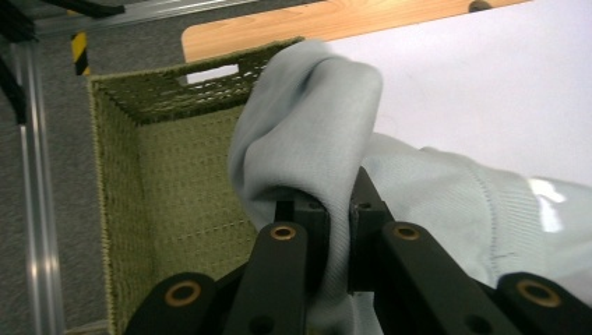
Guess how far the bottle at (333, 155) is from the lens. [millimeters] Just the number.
can't see any bottle

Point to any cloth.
(307, 147)

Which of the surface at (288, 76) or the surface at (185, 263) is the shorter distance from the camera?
surface at (288, 76)

